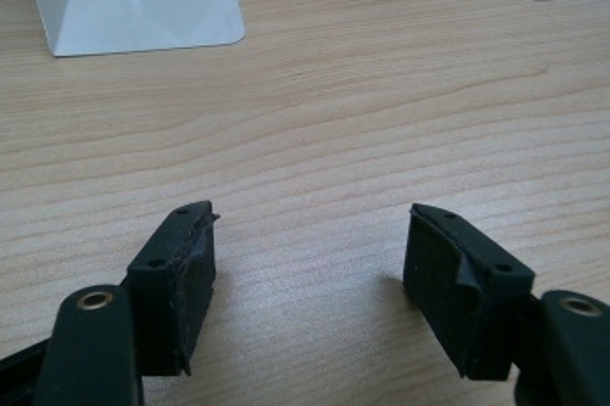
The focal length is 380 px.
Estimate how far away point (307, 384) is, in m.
0.093
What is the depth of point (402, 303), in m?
0.105
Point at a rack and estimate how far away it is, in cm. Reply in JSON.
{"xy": [139, 21], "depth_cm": 18.1}
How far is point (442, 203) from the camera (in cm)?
12.5
